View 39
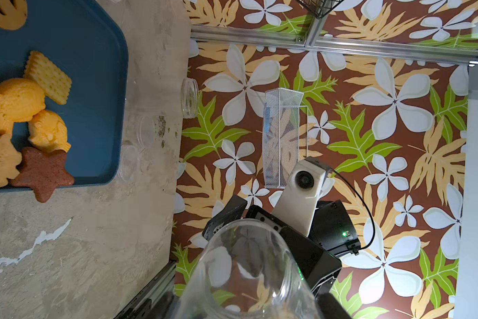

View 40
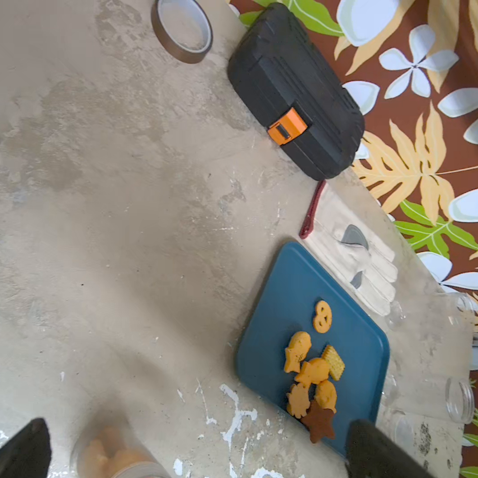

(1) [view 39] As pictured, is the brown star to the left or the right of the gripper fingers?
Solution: Left.
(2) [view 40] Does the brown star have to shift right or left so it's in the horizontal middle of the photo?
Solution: Left.
